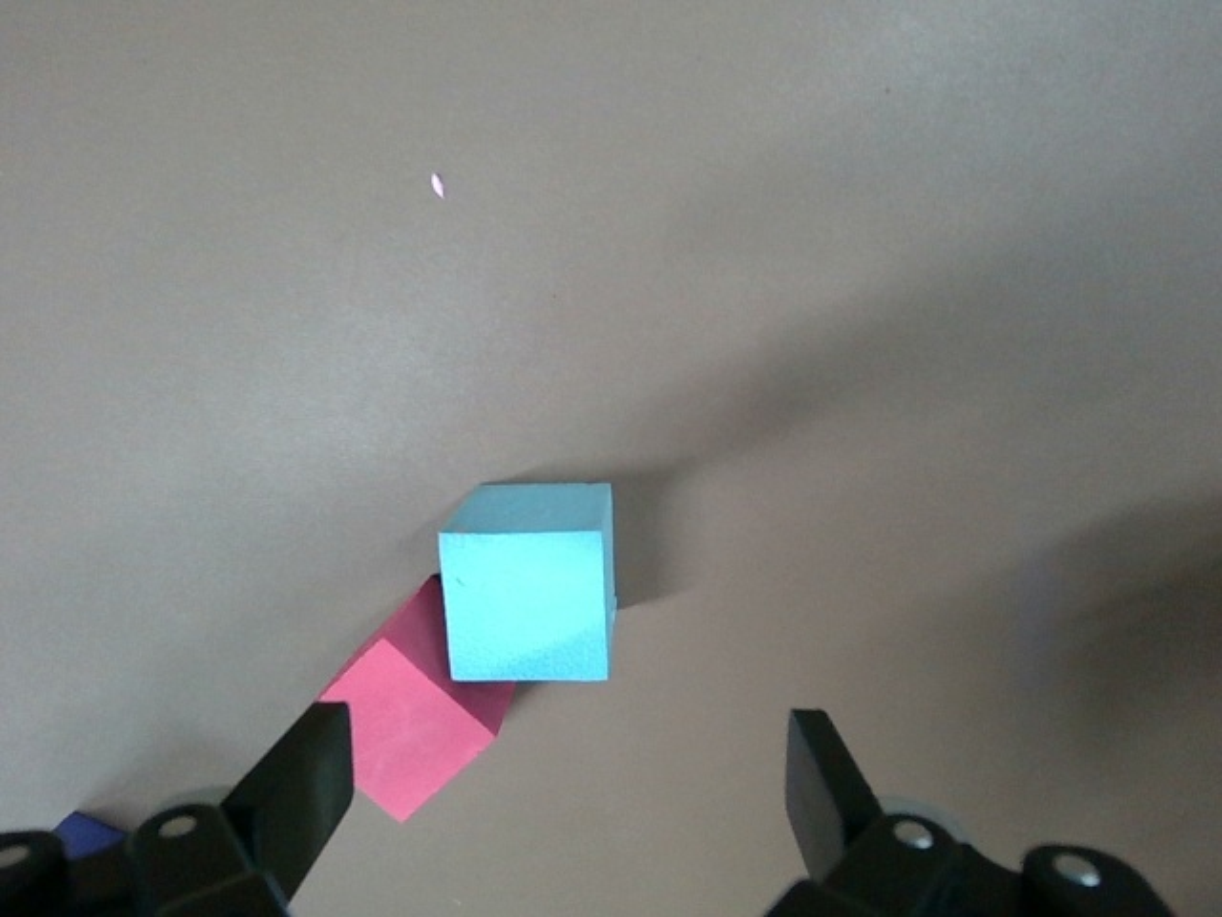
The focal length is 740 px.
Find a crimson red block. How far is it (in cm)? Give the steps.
Location: (411, 726)
Edge pixels: (365, 648), (469, 762)
Apparent span = sqrt((469 - 365)**2 + (762 - 648)**2) = 154 px
Physical span ~ 6.1 cm
Depth = focal length * physical span / apparent span = 740 * 6.1 / 154 = 29.3 cm
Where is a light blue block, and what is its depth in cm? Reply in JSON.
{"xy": [531, 608], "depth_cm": 26.8}
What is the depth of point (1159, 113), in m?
0.271
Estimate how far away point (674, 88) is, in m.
0.277
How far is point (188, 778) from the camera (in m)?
0.370
